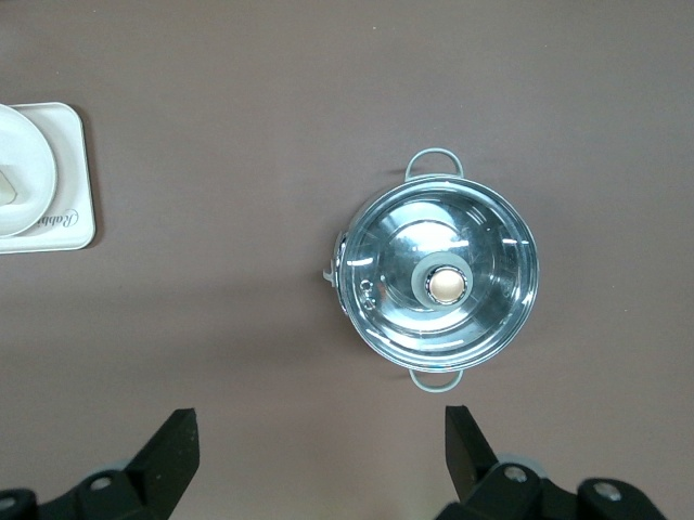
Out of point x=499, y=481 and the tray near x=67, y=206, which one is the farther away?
tray near x=67, y=206
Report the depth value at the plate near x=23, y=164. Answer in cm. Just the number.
63.1
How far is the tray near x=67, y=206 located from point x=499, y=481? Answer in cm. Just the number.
72.4
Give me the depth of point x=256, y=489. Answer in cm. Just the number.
68.9
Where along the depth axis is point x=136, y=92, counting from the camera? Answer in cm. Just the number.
62.0
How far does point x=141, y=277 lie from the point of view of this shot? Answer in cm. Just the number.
65.3
